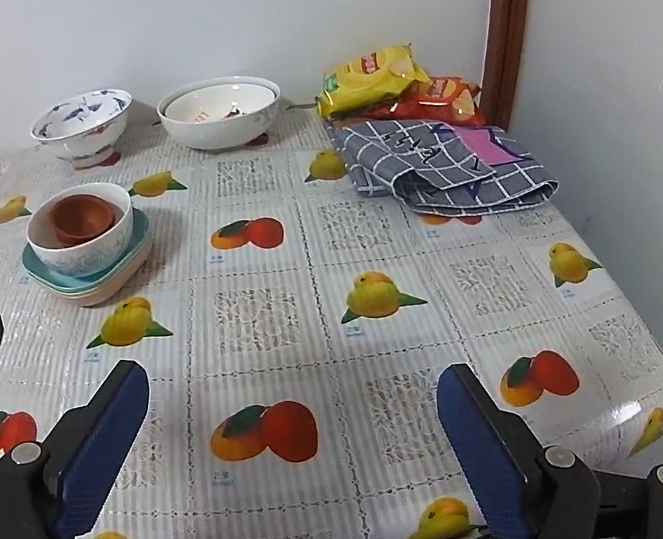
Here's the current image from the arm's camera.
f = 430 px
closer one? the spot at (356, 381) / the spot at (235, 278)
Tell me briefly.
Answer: The spot at (356, 381) is closer to the camera.
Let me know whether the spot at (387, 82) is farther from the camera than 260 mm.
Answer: yes
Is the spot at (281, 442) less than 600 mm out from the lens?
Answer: yes
